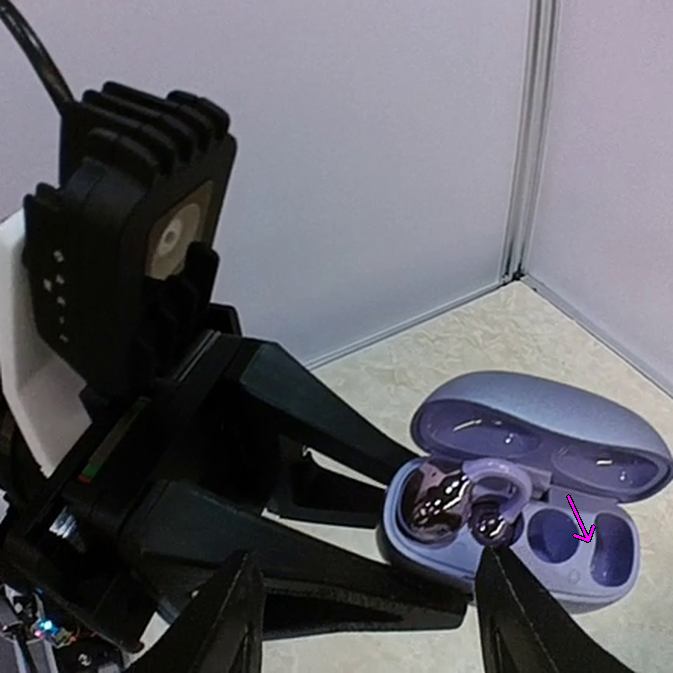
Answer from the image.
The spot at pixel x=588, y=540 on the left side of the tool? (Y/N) N
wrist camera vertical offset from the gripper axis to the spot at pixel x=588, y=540 Approximately 0.3 centimetres up.
